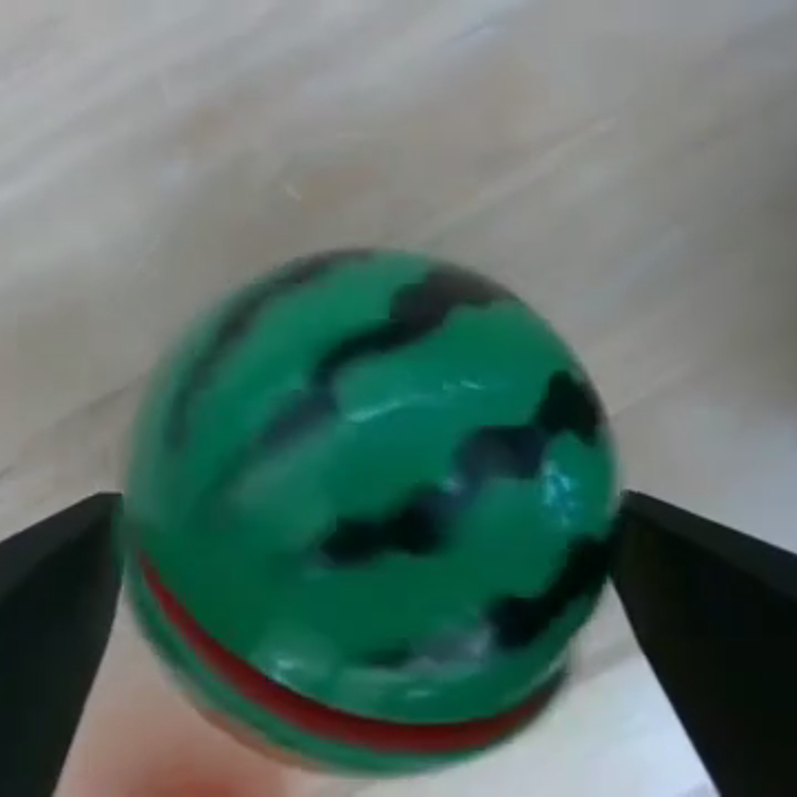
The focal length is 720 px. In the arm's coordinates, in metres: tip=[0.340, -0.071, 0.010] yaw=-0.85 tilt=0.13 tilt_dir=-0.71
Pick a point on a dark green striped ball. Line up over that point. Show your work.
Dark green striped ball: at (368, 497)
Going straight down, the gripper lands at: (373, 530)
Error right in the picture: about -0.006 m
Error up in the picture: about 0.017 m
Picture right, in the arm's axes = (cos(yaw), sin(yaw)) = (cos(-0.85), sin(-0.85)) = (0.660, -0.751)
Picture up, in the arm's axes = (-sin(yaw), cos(yaw)) = (0.751, 0.660)
Move = error right * picture right + error up * picture up = -0.006 * (0.660, -0.751) + 0.017 * (0.751, 0.660) = (0.009, 0.016) m
Target = tip + move = (0.340, -0.071) + (0.009, 0.016) = (0.349, -0.055) m
Length of the move = sqrt(0.009^2 + 0.016^2) = 0.018 m
Lined up already (within 0.02 m)? 0.018 < 0.02, so yes
